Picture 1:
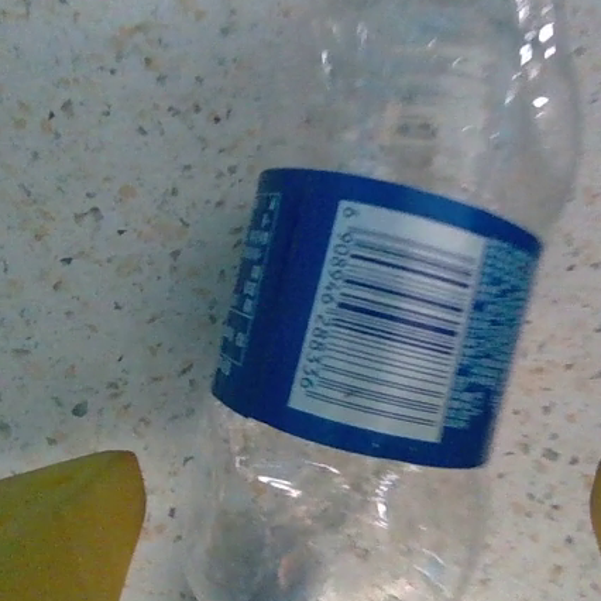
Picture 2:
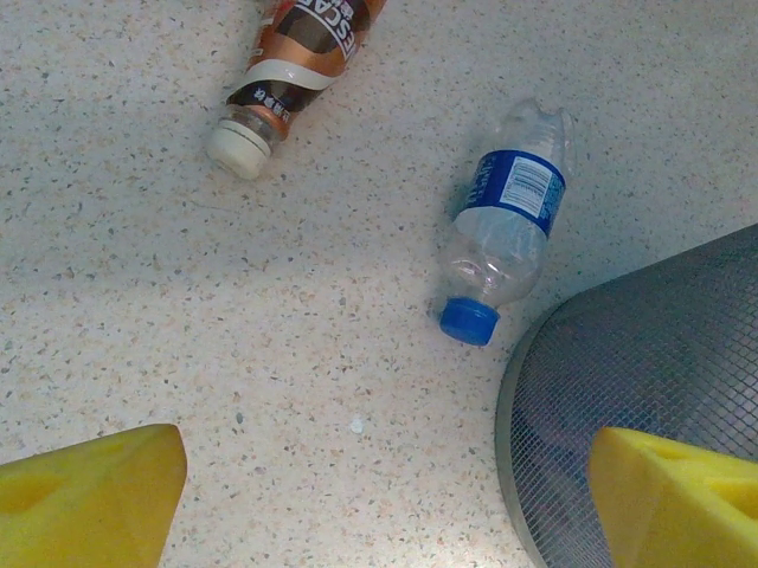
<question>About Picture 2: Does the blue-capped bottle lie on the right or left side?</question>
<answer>right</answer>
